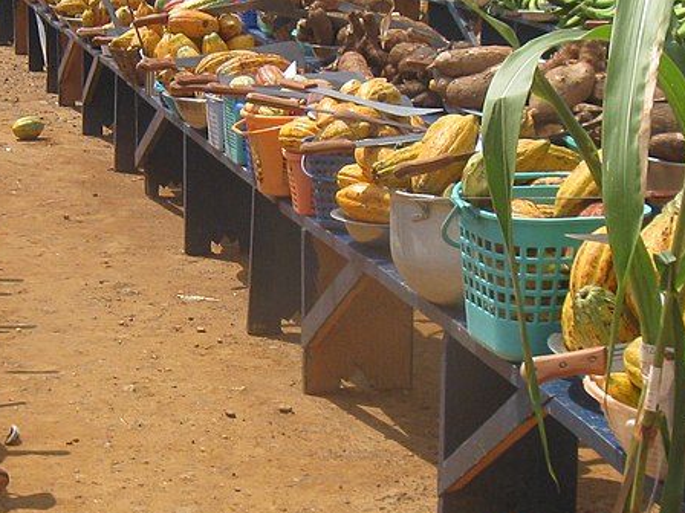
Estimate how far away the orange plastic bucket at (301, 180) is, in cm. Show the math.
Endpoints: (295, 151), (305, 216)
Physical size ≈ 20.2 cm
Size in pixels = √((305 - 295)² + (216 - 151)²) = 66 px
Focal length ≈ 1530 px
Distance = focal length · physical size / size in pixels = 1530 · 20.2 / 66 = 468.3 cm
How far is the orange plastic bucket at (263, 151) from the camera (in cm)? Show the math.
Endpoints: (271, 115), (269, 197)
Physical size ≈ 27.6 cm
Size in pixels = √((271 - 269)² + (197 - 115)²) = 82 px
Distance = focal length · physical size / size in pixels = 1530 · 27.6 / 82 = 515.0 cm
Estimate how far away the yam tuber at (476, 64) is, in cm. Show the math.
Endpoints: (431, 64), (512, 49)
Physical size ≈ 28.4 cm
Size in pixels = √((512 - 431)² + (64 - 49)²) = 82 px
Distance = focal length · physical size / size in pixels = 1530 · 28.4 / 82 = 529.9 cm
